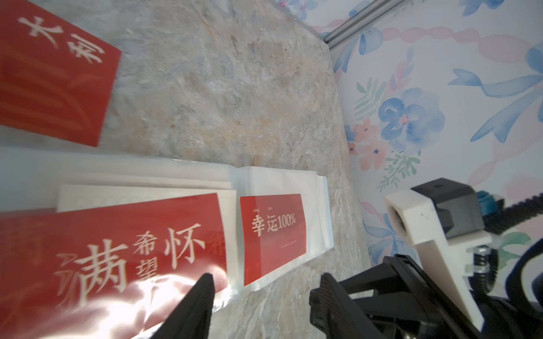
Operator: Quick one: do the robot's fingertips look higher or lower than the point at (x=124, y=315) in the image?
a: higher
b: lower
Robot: a
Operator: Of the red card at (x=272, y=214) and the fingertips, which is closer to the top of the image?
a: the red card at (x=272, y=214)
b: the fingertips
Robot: a
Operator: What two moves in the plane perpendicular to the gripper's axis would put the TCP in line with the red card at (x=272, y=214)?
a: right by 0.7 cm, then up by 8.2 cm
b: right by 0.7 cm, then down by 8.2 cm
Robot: b
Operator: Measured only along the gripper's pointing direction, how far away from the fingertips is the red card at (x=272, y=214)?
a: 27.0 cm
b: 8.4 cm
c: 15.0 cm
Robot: c
